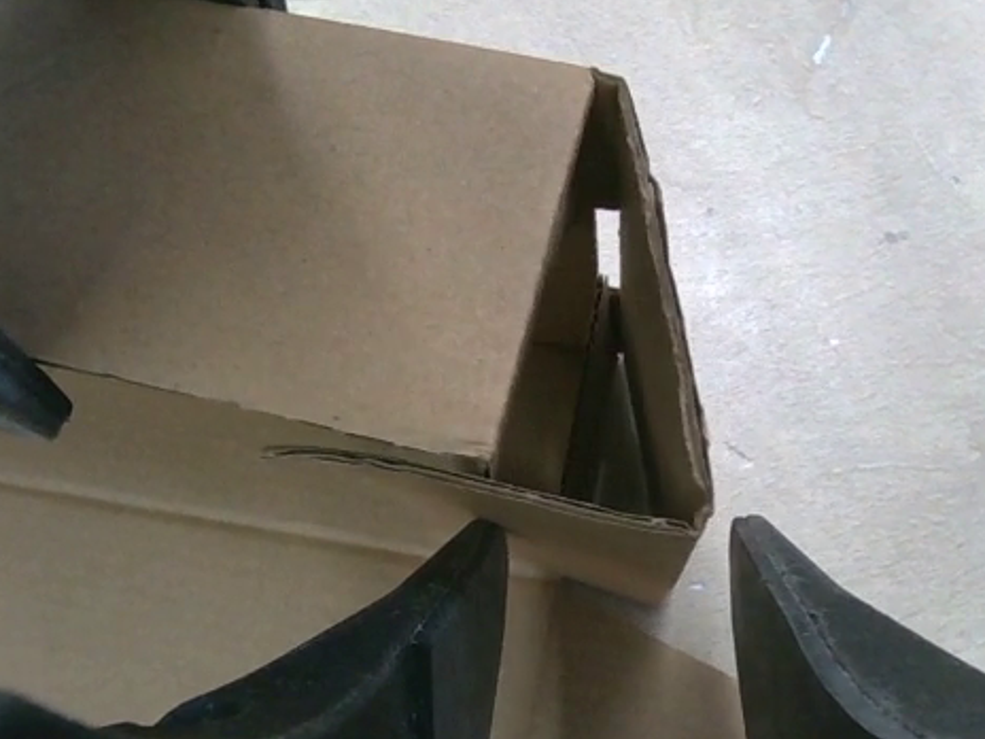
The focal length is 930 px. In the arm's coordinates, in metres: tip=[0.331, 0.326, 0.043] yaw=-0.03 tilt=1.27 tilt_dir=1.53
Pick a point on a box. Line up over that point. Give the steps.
Box: pixel (255, 207)
Where the gripper would land: (615, 569)
Error right in the picture ≈ -0.040 m
Error up in the picture ≈ 0.019 m
Picture right, in the arm's axes = (cos(yaw), sin(yaw)) = (cos(-0.03), sin(-0.03)) = (1.000, -0.030)
Picture up, in the arm's axes = (-sin(yaw), cos(yaw)) = (0.030, 1.000)
Move = error right × picture right + error up × picture up = -0.040 × (1.000, -0.030) + 0.019 × (0.030, 1.000) = (-0.039, 0.020) m
Goal = tip + move = (0.331, 0.326) + (-0.039, 0.020) = (0.292, 0.346) m
Distance to move = √((-0.039)² + 0.020²) = 0.044 m
Already lined up (within 0.02 m)? 0.044 ≥ 0.02, so no
